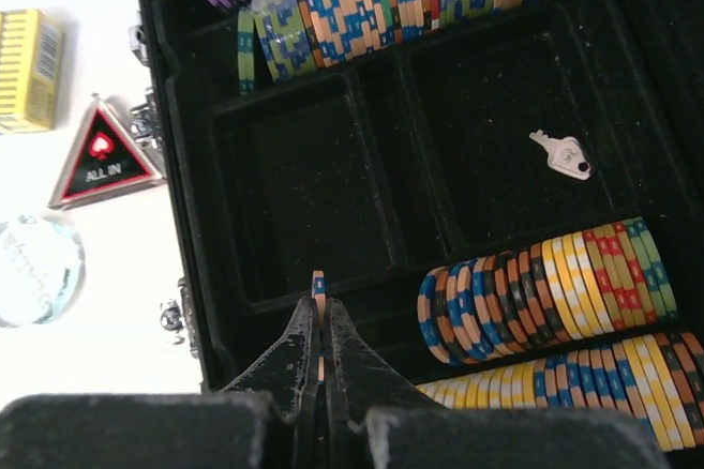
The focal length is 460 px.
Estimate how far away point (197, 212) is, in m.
0.200
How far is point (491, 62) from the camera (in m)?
0.218
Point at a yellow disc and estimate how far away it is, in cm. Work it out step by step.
Pixel: (555, 287)
Edges: (542, 242), (575, 340)
Apparent size = sqrt((575 - 542)^2 + (340 - 242)^2) = 103 px
Actual size: about 3.7 cm
Distance from the camera = focal length * actual size / apparent size = 460 * 3.7 / 103 = 16.5 cm
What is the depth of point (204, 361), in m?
0.189
